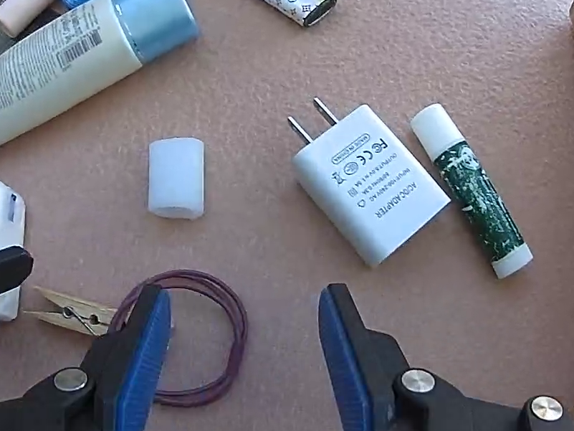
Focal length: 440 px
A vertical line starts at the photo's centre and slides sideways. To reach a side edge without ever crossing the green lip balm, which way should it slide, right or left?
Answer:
left
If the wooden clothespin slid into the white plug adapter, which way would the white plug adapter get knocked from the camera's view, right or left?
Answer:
right
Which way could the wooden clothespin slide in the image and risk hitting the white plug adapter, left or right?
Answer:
right
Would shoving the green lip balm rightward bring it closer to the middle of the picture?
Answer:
no
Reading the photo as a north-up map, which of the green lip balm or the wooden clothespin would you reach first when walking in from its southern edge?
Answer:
the wooden clothespin
